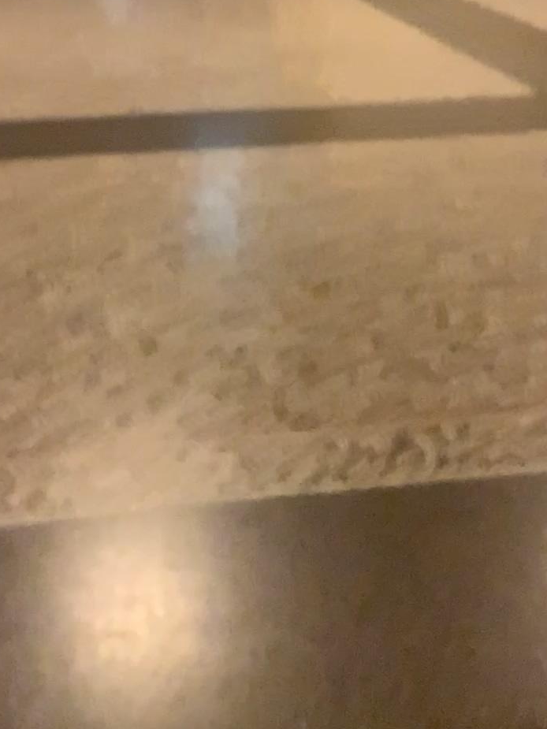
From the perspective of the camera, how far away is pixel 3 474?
6.23 ft

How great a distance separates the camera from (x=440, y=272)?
2.62 metres

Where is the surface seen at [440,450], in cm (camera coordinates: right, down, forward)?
(25, 13, 195)

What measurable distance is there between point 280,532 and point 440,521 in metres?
0.22

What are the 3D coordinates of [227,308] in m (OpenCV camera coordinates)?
(-0.09, -0.11, 2.47)

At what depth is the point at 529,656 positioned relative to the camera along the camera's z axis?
58.4 inches

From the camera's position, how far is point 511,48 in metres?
4.80

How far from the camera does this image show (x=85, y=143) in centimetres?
364

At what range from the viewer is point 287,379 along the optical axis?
7.15ft

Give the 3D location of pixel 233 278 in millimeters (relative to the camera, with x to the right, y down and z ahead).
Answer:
(-81, -175, 2617)

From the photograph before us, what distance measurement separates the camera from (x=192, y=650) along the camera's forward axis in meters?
1.50

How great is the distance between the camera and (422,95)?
414cm

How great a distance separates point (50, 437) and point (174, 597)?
491mm

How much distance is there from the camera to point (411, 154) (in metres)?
3.49
